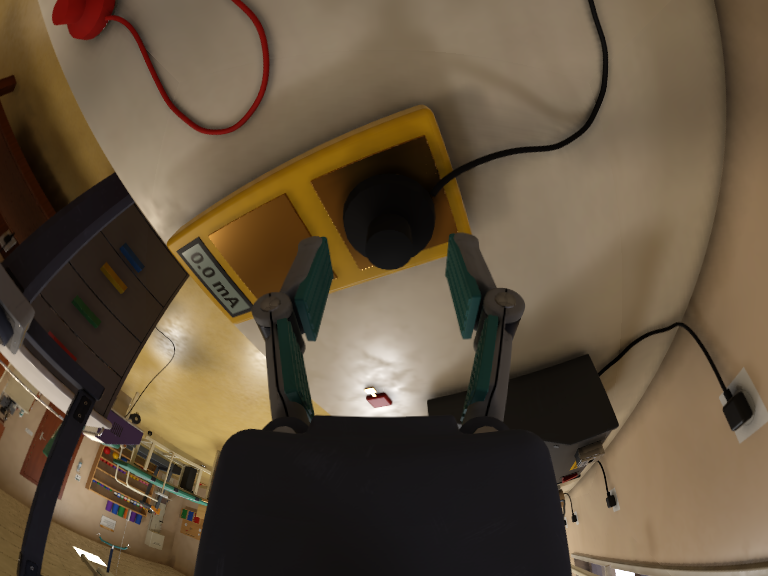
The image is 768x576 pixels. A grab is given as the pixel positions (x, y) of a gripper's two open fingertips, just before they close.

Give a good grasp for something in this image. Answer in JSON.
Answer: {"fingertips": [[361, 400], [396, 392]]}

